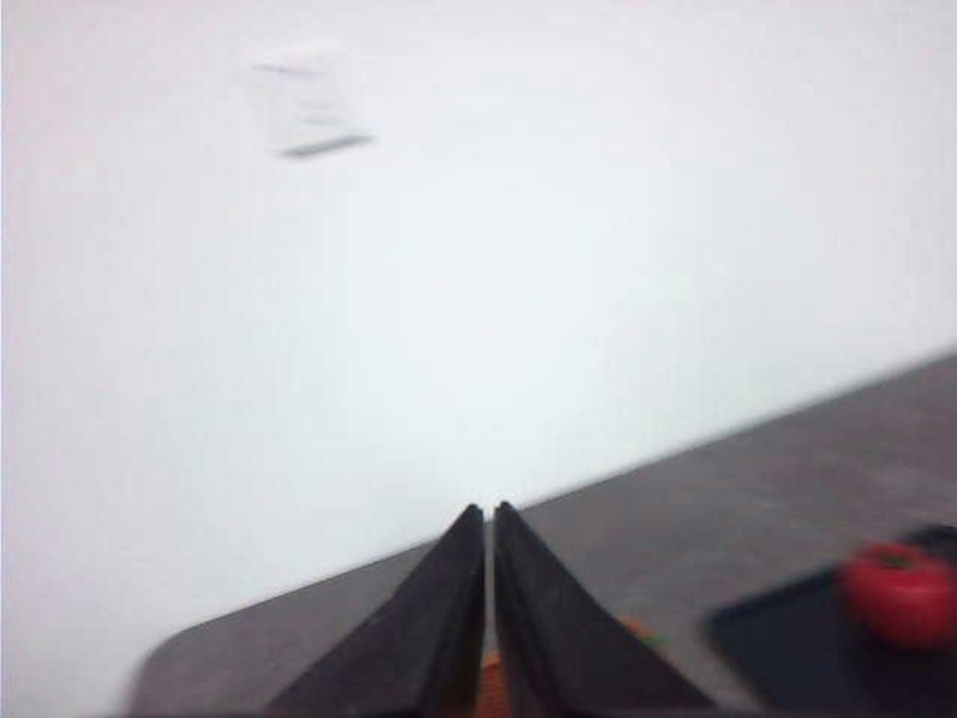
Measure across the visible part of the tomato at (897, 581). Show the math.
True size ≈ 7.9 cm
Opposite edges: (897, 542), (897, 645)
Size in the image = 645 - 542 = 103 px
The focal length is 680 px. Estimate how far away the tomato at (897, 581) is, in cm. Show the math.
Depth = focal length × true size / size in the image = 680 × 7.9 / 103 = 52.2 cm
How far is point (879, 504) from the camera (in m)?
0.705
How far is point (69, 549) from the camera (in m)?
0.702
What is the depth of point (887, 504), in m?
0.703
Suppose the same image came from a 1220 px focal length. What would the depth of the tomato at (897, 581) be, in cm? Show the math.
Depth = focal length × true size / size in the image = 1220 × 7.9 / 103 = 93.6 cm
